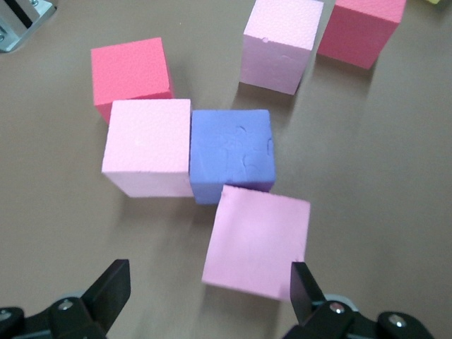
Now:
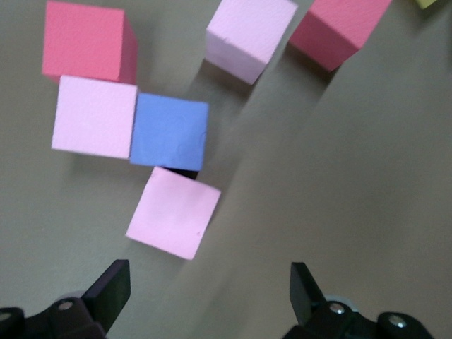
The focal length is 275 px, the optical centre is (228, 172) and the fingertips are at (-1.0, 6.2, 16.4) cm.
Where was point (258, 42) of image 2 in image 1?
[296, 35]
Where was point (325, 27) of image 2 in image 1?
[356, 14]
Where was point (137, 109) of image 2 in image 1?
[192, 124]
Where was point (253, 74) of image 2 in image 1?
[294, 78]
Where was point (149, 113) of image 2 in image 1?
[205, 128]
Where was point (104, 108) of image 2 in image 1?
[157, 124]
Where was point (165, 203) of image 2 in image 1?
[245, 228]
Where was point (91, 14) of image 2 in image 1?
[132, 47]
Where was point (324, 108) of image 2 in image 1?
[375, 101]
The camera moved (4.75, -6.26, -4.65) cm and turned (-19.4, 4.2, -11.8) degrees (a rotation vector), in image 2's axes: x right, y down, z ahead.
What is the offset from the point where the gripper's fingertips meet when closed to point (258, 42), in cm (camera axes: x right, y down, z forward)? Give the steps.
Match in image 1: (296, 35)
Lens distortion: small
Without the rotation = (296, 35) rotated by (19.4, -4.2, 11.8) degrees = (334, -84)
Disparity in y = -84 - 42 = -126 px
Pixels from centre = -84 - 172 = -256 px
Depth = (focal length · move down - pixels from centre · move ahead) / disparity = (275 · (-6.26) - (-256) · (-4.65)) / (-126) = (-1721.5 - 1190.4) / (-126) = -2911.9 / (-126) = 23.1 cm
Right of the camera ≈ 2.5 cm
Down from the camera ≈ -11.1 cm
Offset = (right, down, depth) - fingertips = (2.5, -11.1, 23.1) - (-1.0, 6.2, 16.4) = (3.5, -17.3, 6.7) cm
Would the fingertips close on that exact spot? no
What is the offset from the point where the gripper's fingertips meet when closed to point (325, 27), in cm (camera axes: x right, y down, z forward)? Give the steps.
Match in image 1: (356, 14)
Lens distortion: small
Without the rotation = (356, 14) rotated by (19.4, -4.2, 11.8) degrees = (412, -94)
Disparity in y = -94 - 27 = -121 px
Pixels from centre = -94 - 172 = -266 px
Depth = (focal length · move down - pixels from centre · move ahead) / disparity = (275 · (-6.26) - (-266) · (-4.65)) / (-121) = (-1721.5 - 1236.9) / (-121) = -2958.4 / (-121) = 24.4 cm
Right of the camera ≈ 8.8 cm
Down from the camera ≈ -13.0 cm
Offset = (right, down, depth) - fingertips = (8.8, -13.0, 24.4) - (-1.0, 6.2, 16.4) = (9.8, -19.2, 8.0) cm
Would the fingertips close on that exact spot? no
